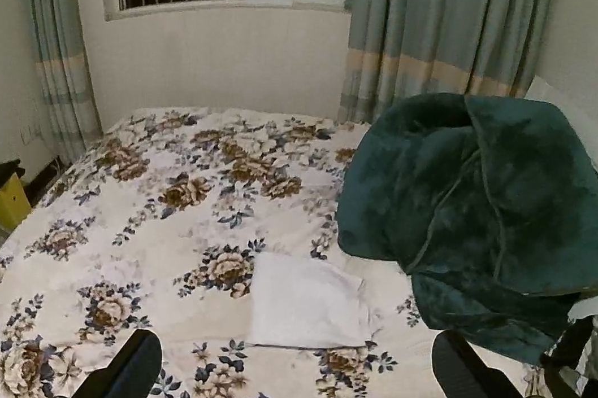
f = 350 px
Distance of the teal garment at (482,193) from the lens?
Around 91.5 centimetres
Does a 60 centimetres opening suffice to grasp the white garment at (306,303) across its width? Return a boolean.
True
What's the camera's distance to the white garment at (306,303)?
Around 83.8 centimetres
